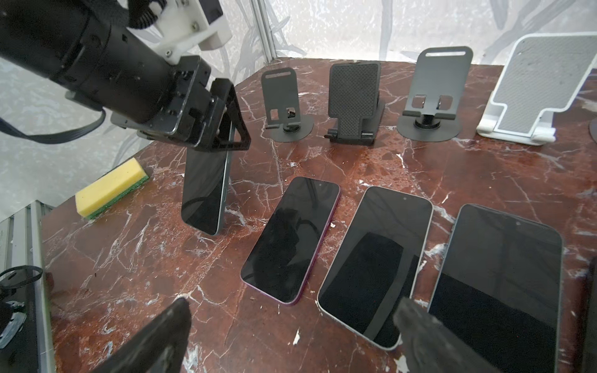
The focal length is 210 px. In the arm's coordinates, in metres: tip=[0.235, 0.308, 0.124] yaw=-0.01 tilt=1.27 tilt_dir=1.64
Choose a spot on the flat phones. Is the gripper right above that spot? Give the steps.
Flat phones: at (374, 258)
Going straight down, the gripper lands at: (323, 356)
Gap right in the image ≈ 0.059 m
Gap up in the image ≈ 0.070 m
Image right, in the arm's axes = (cos(yaw), sin(yaw)) = (cos(-0.01), sin(-0.01)) = (1.000, -0.010)
Image up, in the arm's axes = (-sin(yaw), cos(yaw)) = (0.010, 1.000)
Move = gap right × image right + gap up × image up = 0.059 × (1.000, -0.010) + 0.070 × (0.010, 1.000) = (0.060, 0.069) m
Goal = tip + move = (0.235, 0.308) + (0.060, 0.069) = (0.295, 0.377) m
Length of the move = √(0.060² + 0.069²) = 0.091 m
Lined up (within 0.02 m)? 0.091 ≥ 0.02, so no
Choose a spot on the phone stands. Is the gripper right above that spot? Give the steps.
Phone stands: at (355, 103)
Going straight down, the gripper lands at: (323, 356)
Gap right in the image ≈ 0.085 m
Gap up in the image ≈ 0.260 m
Image right, in the arm's axes = (cos(yaw), sin(yaw)) = (cos(-0.01), sin(-0.01)) = (1.000, -0.010)
Image up, in the arm's axes = (-sin(yaw), cos(yaw)) = (0.010, 1.000)
Move = gap right × image right + gap up × image up = 0.085 × (1.000, -0.010) + 0.260 × (0.010, 1.000) = (0.088, 0.259) m
Goal = tip + move = (0.235, 0.308) + (0.088, 0.259) = (0.323, 0.567) m
Length of the move = √(0.088² + 0.259²) = 0.274 m
Lined up (within 0.02 m)? 0.274 ≥ 0.02, so no
